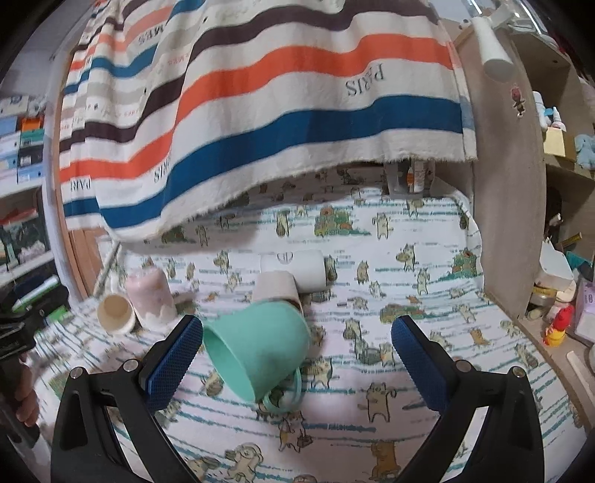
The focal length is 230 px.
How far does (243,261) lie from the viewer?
0.494 metres

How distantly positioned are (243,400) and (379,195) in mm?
457

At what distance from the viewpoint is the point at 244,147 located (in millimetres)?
386

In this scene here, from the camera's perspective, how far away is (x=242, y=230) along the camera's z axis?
480mm

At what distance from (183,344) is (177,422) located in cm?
17.3

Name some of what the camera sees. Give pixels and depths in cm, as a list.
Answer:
- cloth (353, 393): 19.5 cm

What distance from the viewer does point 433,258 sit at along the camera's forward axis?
40.0cm

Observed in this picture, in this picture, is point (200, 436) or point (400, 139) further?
point (400, 139)

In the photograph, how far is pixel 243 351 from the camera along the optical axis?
0.578 feet

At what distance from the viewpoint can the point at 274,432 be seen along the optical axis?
16.0cm

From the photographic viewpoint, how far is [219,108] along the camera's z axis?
0.333m

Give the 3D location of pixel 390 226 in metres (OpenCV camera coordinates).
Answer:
(0.180, -0.047, 0.417)

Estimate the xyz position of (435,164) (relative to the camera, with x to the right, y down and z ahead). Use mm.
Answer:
(329, -208, 445)

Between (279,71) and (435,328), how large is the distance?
486 mm

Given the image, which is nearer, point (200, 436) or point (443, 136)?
point (200, 436)

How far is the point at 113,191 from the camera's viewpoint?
0.442 m

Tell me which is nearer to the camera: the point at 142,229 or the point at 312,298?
the point at 312,298

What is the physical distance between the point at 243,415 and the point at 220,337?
0.296 ft
